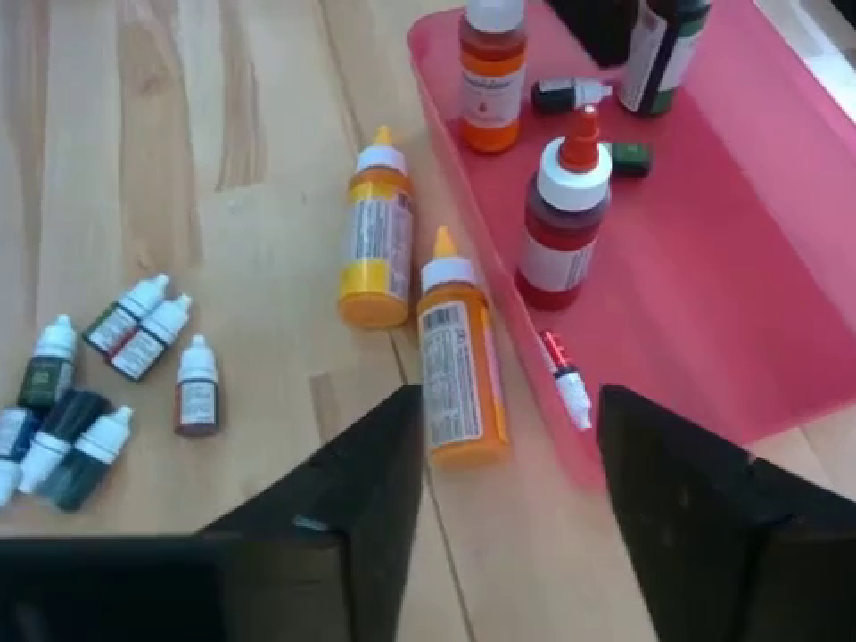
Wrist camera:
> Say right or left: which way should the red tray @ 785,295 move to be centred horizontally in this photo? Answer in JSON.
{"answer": "left"}
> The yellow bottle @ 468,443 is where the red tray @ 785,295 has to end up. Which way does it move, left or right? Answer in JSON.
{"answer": "left"}
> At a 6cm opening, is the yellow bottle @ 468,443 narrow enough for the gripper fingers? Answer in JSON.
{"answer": true}
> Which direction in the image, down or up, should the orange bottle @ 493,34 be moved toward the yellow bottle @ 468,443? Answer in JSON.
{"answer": "down"}
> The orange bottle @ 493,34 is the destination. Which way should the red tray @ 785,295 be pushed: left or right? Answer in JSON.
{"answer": "left"}
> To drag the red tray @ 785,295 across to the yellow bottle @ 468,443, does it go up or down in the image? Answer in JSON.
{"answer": "down"}
